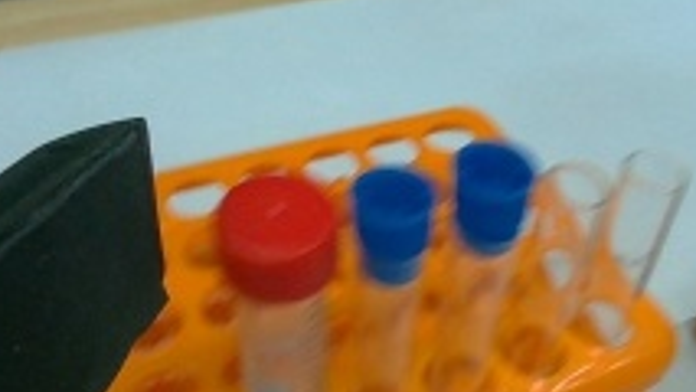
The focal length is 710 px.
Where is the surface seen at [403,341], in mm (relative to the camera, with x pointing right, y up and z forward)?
(12, -31, 155)

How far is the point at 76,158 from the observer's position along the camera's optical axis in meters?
0.081

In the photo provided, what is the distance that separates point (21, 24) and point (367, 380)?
35.8cm

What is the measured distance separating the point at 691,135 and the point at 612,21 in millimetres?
114

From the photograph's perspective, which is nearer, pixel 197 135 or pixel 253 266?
pixel 253 266

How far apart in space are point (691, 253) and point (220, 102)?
22.3 centimetres

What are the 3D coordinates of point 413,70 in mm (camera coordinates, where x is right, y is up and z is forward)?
(35, 67, 373)

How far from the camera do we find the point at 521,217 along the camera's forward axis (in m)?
0.134

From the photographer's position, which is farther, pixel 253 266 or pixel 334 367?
pixel 334 367

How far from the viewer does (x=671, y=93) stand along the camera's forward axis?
36.3 cm

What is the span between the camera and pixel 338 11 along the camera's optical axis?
418 mm

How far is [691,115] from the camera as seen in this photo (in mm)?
349

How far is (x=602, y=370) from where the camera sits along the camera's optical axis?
0.185 meters

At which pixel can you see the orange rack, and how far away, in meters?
(429, 380), 0.182 meters

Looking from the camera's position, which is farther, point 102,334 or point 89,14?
point 89,14

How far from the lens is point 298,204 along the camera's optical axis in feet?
0.389

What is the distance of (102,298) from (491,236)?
0.077 metres

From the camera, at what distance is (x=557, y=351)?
0.187 m
